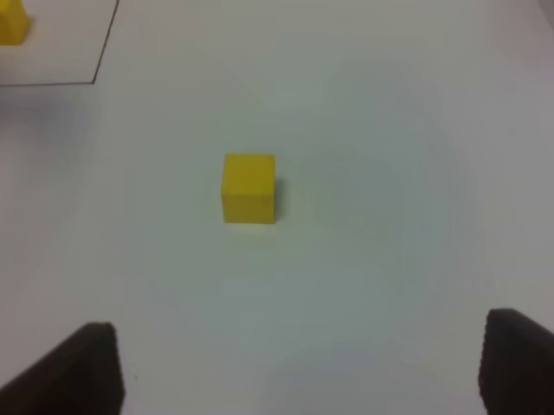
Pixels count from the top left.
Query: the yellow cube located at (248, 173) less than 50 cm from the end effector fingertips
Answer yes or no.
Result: yes
